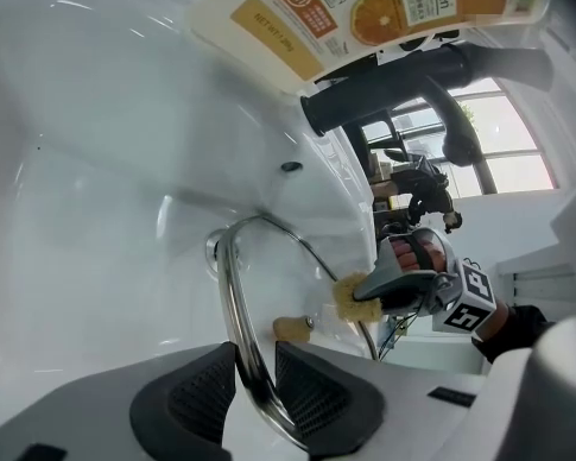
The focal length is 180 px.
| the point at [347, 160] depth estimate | 28.7 centimeters |
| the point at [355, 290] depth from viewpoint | 24.9 centimeters |
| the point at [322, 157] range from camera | 19.3 centimeters |
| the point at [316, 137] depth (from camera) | 18.2 centimeters |
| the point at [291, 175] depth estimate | 19.7 centimeters |
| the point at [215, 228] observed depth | 18.7 centimeters |
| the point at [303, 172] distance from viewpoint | 19.8 centimeters |
